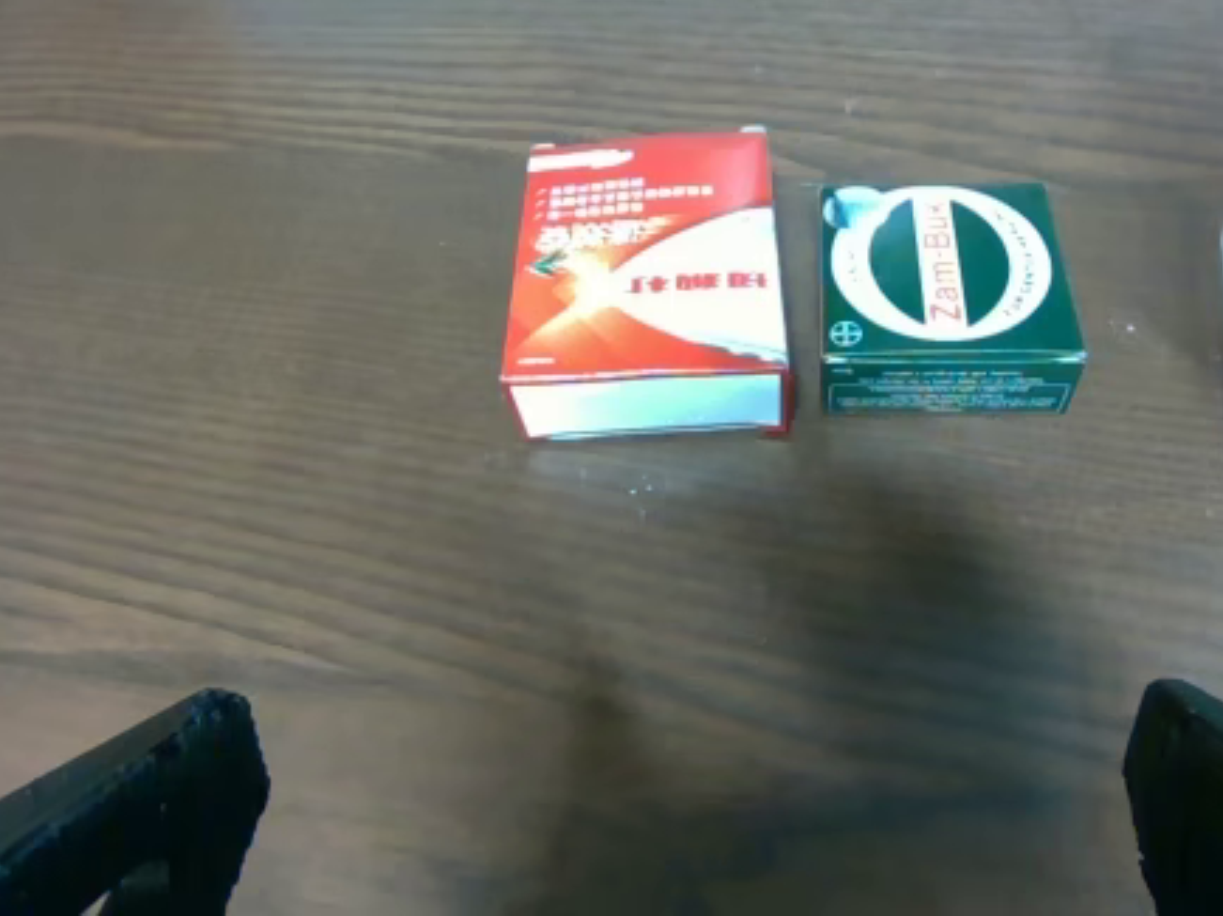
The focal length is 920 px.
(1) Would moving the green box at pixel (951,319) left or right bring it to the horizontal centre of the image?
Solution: left
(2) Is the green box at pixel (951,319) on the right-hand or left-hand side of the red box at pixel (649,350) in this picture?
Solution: right
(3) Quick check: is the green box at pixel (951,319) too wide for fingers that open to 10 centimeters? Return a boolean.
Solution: False
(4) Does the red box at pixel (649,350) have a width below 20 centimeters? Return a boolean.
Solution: True
